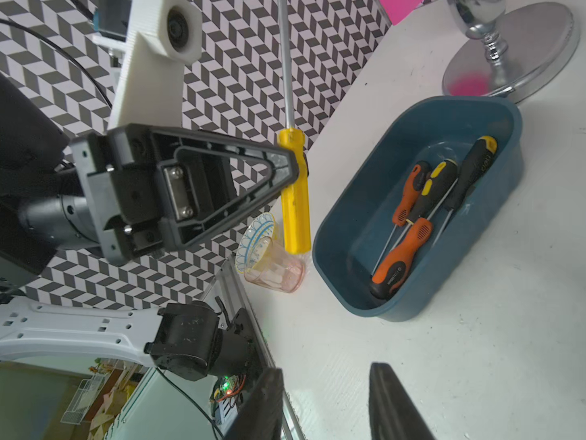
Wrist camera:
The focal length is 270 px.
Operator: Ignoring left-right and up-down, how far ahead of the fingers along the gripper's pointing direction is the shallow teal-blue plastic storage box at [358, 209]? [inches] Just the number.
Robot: 10.8
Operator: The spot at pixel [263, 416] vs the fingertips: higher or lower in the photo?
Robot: lower
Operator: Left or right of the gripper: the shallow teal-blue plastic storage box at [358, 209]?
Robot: right
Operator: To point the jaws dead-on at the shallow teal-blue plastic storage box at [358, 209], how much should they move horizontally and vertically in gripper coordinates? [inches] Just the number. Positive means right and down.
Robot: [2.5, 2.6]
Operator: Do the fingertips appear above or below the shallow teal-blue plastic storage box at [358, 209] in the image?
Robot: below
